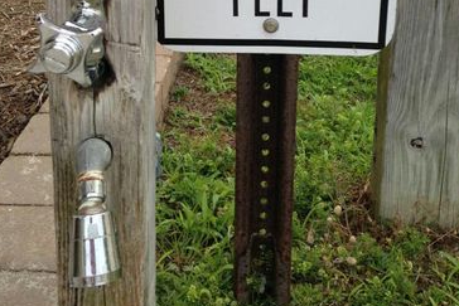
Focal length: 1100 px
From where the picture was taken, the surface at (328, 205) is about 168 cm away.
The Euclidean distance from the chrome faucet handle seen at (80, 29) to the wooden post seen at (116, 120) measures 12 cm.
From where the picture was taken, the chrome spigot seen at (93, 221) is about 99 cm away.
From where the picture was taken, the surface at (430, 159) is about 161 cm away.
